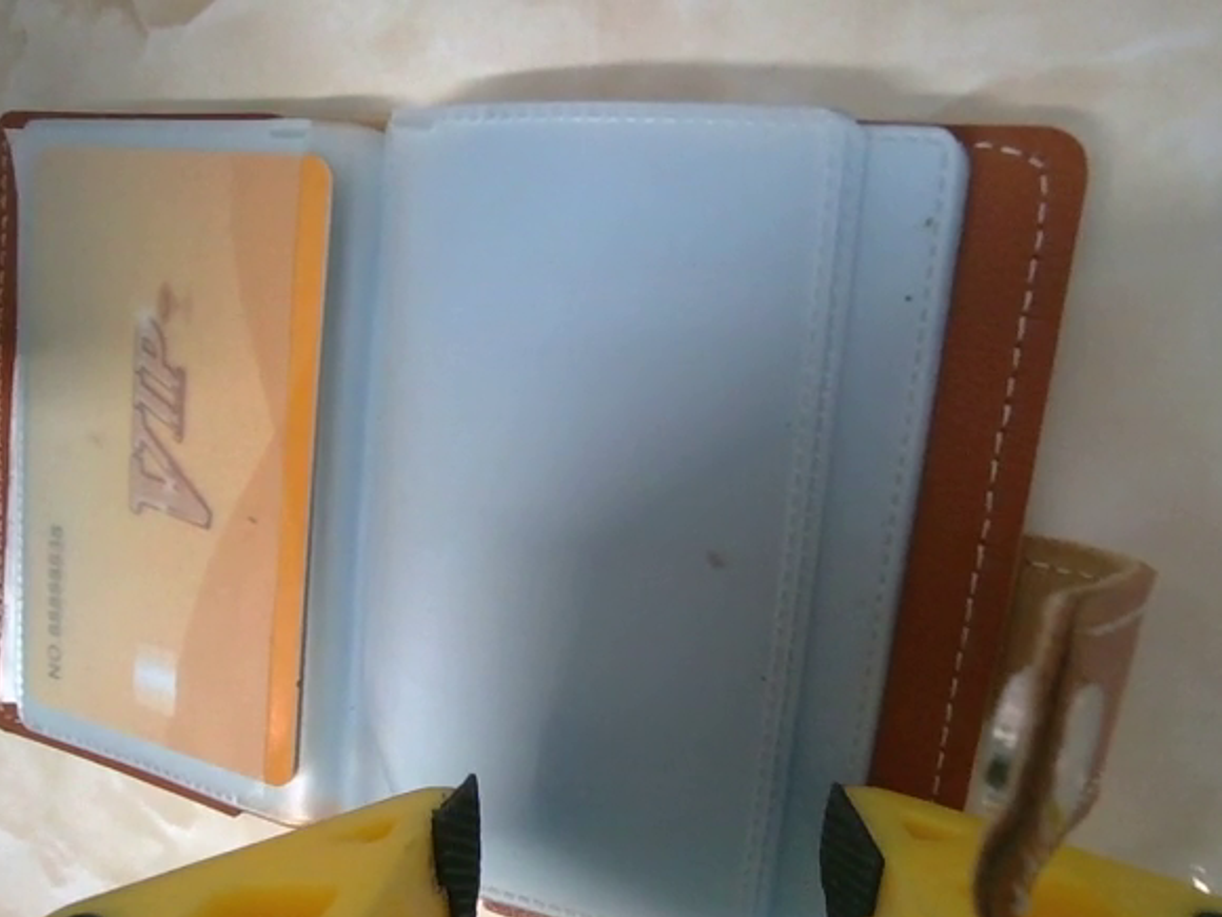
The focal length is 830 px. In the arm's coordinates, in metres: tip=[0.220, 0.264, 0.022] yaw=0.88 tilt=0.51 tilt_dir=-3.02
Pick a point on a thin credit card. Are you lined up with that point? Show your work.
Thin credit card: at (173, 272)
Going straight down, the gripper lands at: (660, 816)
Offset right in the picture ≈ -0.070 m
Offset up in the picture ≈ 0.066 m
Picture right, in the arm's axes = (cos(yaw), sin(yaw)) = (cos(0.88), sin(0.88)) = (0.637, 0.771)
Picture up, in the arm's axes = (-sin(yaw), cos(yaw)) = (-0.771, 0.637)
Move = offset right · picture right + offset up · picture up = -0.070 · (0.637, 0.771) + 0.066 · (-0.771, 0.637) = (-0.095, -0.012) m
Target = tip + move = (0.220, 0.264) + (-0.095, -0.012) = (0.125, 0.252) m
Length of the move = √((-0.095)² + (-0.012)²) = 0.096 m
Lined up (within 0.02 m)? 0.096 ≥ 0.02, so no
